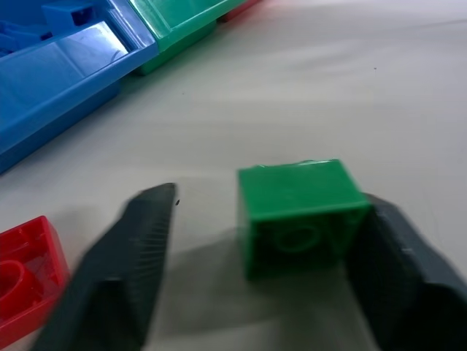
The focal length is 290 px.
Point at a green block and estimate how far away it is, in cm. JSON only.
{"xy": [298, 211], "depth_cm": 7.4}
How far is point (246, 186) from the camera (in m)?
0.083
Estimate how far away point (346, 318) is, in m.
0.083
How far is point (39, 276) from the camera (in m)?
0.092
